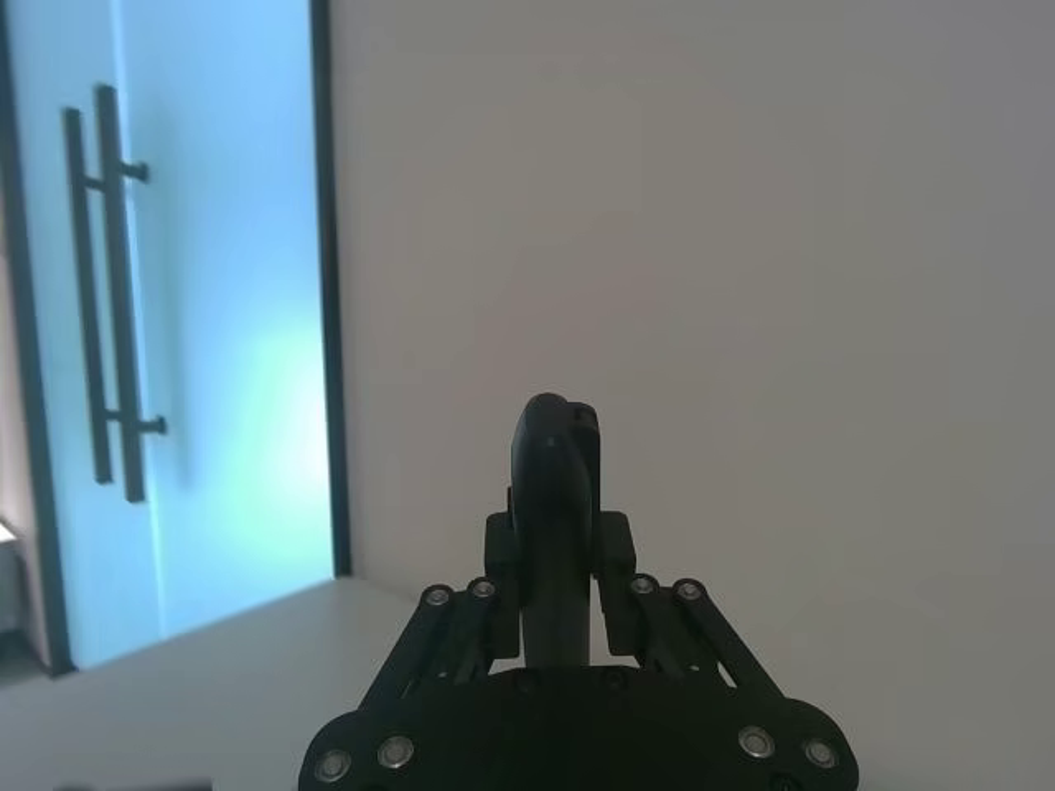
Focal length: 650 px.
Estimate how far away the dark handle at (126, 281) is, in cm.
167.7
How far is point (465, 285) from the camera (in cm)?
77.0
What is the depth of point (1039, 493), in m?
0.403
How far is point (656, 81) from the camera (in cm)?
56.6
